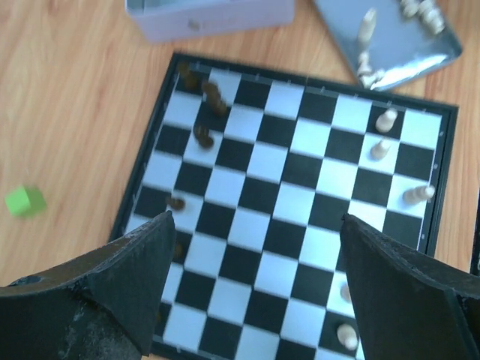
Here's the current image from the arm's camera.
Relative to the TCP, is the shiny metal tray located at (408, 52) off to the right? yes
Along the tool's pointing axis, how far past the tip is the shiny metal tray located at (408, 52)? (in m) Roughly 0.268 m.
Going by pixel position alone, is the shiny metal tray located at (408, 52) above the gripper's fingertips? Yes.
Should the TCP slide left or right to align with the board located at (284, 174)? It's right for the board located at (284, 174).
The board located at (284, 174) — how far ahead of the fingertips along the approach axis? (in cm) Something like 13.5 cm.
